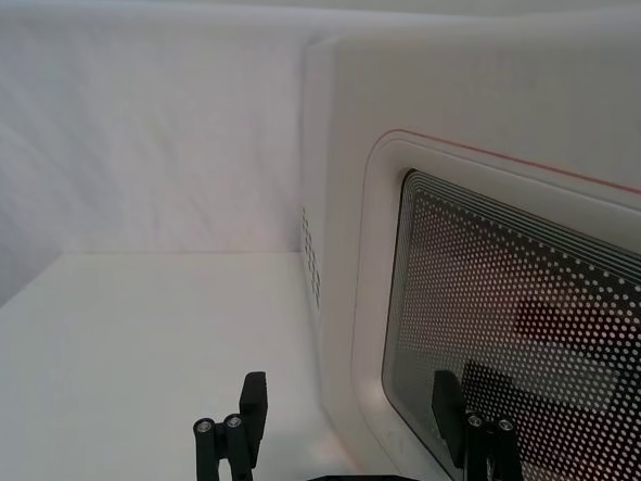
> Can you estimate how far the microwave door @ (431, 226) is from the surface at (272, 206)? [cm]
38.8 centimetres
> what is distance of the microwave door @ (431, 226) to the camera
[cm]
18.4 centimetres
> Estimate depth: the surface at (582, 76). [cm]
10.7 centimetres
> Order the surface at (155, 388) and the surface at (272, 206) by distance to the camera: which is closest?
The surface at (155, 388)
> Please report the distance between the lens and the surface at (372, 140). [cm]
20.7 centimetres
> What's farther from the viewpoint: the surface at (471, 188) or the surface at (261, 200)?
The surface at (261, 200)
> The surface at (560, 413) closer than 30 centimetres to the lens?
Yes
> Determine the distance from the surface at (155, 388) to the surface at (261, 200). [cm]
27.3 centimetres
